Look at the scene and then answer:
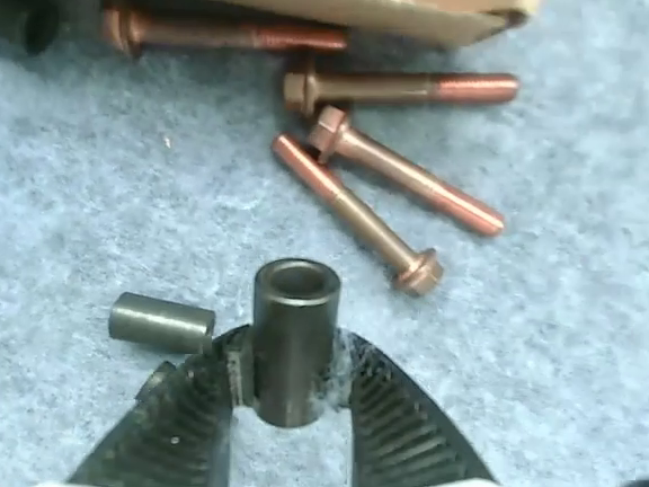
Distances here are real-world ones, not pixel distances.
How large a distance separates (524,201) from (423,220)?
3.6 cm

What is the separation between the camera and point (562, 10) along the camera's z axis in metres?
0.162

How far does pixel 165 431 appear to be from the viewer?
0.089 meters

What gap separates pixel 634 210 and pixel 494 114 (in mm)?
61

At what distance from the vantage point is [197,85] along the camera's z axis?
0.559ft

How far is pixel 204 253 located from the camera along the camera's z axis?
0.614 feet

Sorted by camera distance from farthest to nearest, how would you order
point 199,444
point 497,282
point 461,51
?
1. point 497,282
2. point 461,51
3. point 199,444

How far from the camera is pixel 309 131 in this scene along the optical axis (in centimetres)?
17.4

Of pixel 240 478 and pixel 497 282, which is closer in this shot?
pixel 497 282

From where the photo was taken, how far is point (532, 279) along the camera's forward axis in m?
0.186

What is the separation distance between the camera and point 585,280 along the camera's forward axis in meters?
0.186

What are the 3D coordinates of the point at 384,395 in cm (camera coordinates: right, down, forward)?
(1.2, 3.1, 10.3)

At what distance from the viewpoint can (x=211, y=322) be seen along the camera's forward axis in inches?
7.34

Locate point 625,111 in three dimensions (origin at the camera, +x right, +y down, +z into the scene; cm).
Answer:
(10.0, -4.4, 17.0)

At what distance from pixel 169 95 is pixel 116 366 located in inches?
4.21

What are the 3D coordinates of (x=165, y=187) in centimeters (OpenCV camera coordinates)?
(-5.7, -2.0, 18.1)

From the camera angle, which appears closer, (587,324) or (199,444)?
(199,444)

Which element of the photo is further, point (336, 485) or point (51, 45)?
point (336, 485)

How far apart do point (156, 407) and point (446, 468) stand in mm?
53

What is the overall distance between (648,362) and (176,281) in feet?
0.599

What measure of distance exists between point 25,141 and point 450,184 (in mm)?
147

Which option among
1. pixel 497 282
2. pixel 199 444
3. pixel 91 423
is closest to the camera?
pixel 199 444

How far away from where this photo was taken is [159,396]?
97mm
